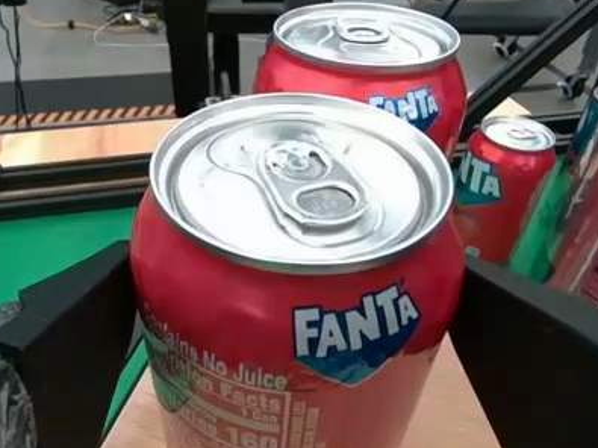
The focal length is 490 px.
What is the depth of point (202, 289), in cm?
7.7
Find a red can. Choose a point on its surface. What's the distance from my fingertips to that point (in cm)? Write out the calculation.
Where the fingertips would meet: pixel (290, 272), depth ≈ 11.0 cm
Red can: pixel (507, 164), depth ≈ 37.8 cm
Ahead = object depth − fingertip depth = 37.8 − 11.0 = 26.8 cm
Right of the fingertips ≈ 19.4 cm
Down from the fingertips ≈ -3.6 cm
Straight-line distance = √(ahead² + right² + down²) = √(26.8² + 19.4² + (-3.6)²) = 33.3 cm
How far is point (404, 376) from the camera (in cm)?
8.6
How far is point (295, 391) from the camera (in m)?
0.080
